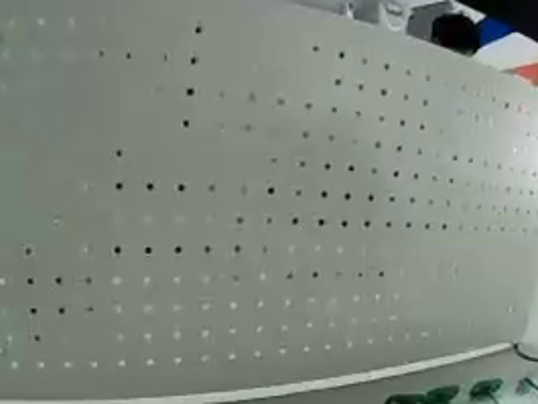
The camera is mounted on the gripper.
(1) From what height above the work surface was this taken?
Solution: approximately 24.6 cm
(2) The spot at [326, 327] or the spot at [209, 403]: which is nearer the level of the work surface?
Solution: the spot at [209, 403]
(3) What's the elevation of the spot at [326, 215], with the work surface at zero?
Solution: approximately 18.7 cm
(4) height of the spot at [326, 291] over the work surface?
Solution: approximately 11.2 cm
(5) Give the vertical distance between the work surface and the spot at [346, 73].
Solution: approximately 32.0 cm
